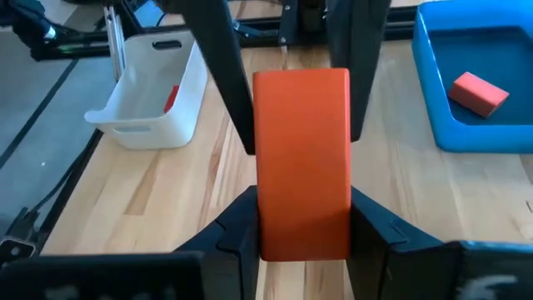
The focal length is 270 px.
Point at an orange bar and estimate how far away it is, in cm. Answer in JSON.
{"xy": [302, 96], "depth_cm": 8.3}
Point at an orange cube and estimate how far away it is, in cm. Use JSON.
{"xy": [480, 96], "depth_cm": 36.4}
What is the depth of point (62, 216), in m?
0.393
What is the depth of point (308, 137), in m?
0.084
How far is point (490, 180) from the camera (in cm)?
33.4
